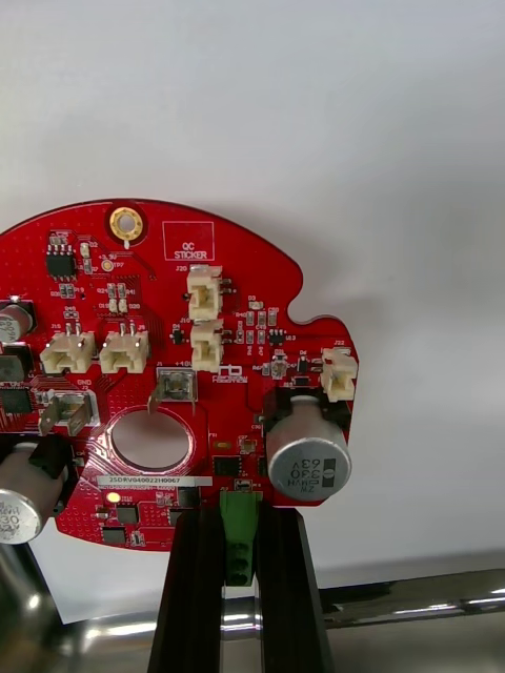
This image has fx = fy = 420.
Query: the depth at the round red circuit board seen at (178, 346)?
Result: 9.2 cm
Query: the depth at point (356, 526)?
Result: 13.9 cm
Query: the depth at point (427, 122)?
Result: 9.2 cm
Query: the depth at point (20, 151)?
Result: 9.3 cm
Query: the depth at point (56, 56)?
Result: 8.7 cm
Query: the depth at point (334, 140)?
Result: 9.3 cm
